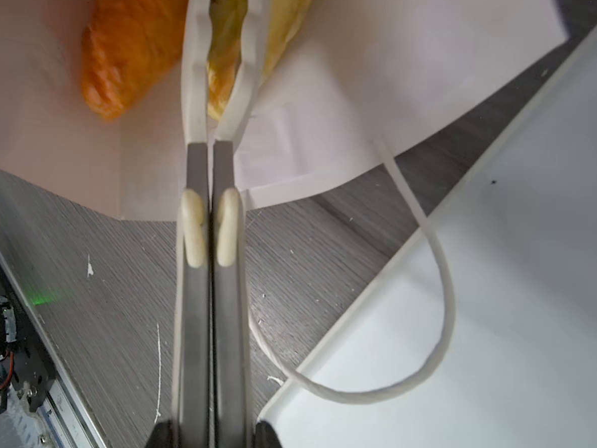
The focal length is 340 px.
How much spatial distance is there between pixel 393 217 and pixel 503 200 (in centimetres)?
4.5

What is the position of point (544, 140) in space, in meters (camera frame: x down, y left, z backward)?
(-0.032, -0.099, -0.176)

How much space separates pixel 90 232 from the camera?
0.29 meters

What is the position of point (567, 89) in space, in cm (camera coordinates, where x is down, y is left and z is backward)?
(-5.0, -10.4, -17.3)

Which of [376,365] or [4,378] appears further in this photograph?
[4,378]

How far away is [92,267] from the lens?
0.28m

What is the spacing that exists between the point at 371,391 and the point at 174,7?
8.31 inches

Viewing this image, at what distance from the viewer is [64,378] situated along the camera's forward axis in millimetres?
292

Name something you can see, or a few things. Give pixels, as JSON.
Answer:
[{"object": "pale bread", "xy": [225, 24]}]

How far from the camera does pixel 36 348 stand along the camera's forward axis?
0.30m

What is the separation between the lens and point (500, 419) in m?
0.18

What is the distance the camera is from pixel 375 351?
196mm

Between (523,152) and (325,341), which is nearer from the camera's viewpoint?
(523,152)

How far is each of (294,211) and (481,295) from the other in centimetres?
10.1

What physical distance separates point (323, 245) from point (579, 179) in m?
0.11

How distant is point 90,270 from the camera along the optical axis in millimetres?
285

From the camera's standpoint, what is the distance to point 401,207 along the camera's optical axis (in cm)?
19.7

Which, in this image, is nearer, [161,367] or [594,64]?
[594,64]
